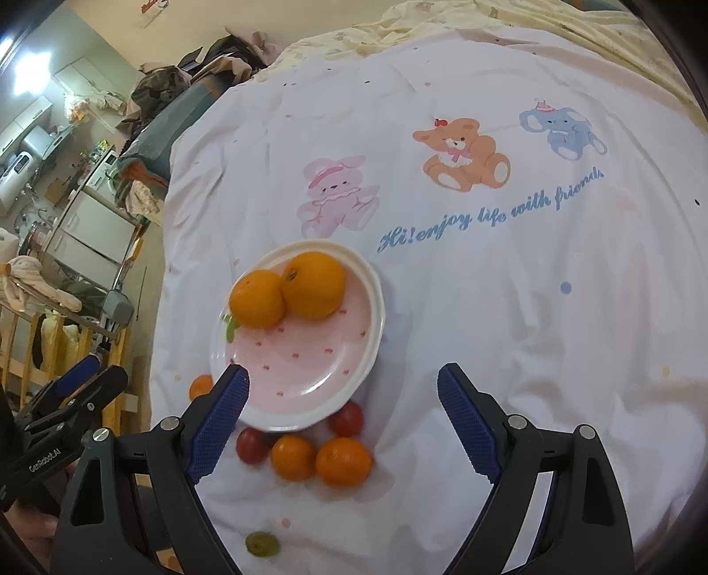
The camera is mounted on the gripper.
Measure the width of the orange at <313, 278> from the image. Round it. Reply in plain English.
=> Just about 2 inches.
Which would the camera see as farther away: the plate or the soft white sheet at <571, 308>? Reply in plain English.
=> The plate is further away.
